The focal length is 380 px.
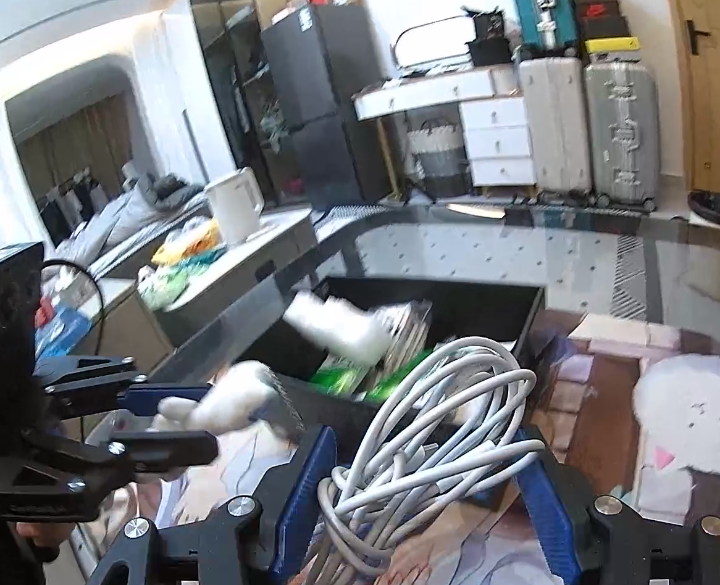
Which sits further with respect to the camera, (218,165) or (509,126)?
(218,165)

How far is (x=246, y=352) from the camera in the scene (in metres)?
0.252

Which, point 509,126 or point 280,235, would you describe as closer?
point 280,235

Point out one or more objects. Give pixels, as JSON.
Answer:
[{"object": "coiled white cable", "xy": [430, 437]}]

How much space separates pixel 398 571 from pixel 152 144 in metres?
4.028

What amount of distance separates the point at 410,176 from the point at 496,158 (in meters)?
0.736

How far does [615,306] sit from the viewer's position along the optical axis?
0.993 feet

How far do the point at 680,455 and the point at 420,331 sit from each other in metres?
0.197

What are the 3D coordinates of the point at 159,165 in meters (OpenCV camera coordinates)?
(-1.992, -1.278, 3.199)

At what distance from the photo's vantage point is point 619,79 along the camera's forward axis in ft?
3.908

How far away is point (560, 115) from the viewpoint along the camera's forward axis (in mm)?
1471

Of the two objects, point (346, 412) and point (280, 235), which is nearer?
point (346, 412)

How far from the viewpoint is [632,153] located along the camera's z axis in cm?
132.2

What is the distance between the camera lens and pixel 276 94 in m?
2.385

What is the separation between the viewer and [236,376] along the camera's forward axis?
176 mm

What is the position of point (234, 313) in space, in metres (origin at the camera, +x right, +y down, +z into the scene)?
(-0.175, 0.025, 0.510)

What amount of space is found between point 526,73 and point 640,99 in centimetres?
54.6

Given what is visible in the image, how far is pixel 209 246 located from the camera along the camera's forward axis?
1.300 m
